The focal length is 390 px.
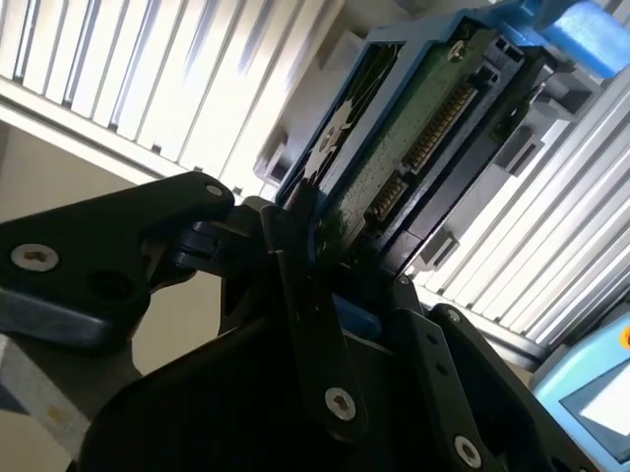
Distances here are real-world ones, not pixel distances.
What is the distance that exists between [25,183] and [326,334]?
1467 millimetres

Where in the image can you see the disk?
[394,148]

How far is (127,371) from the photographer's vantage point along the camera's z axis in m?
0.066

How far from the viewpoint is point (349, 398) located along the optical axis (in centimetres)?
6.8

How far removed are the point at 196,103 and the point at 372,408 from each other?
32.2cm

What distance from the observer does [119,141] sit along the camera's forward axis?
0.358m

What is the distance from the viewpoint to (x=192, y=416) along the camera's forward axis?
61mm

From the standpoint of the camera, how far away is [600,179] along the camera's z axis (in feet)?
1.181

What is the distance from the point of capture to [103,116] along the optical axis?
1.138 ft

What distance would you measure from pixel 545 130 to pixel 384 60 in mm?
249

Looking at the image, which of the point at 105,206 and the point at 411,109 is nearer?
the point at 105,206

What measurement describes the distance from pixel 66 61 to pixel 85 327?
13.94 inches

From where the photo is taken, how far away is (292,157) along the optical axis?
345 mm

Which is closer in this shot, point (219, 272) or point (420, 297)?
point (219, 272)

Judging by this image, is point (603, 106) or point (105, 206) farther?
point (603, 106)

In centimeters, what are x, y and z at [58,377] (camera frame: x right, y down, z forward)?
(-4.0, 2.2, 6.0)

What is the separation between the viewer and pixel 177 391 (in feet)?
0.209

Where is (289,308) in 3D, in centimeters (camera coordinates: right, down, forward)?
(-0.5, 1.6, 8.2)
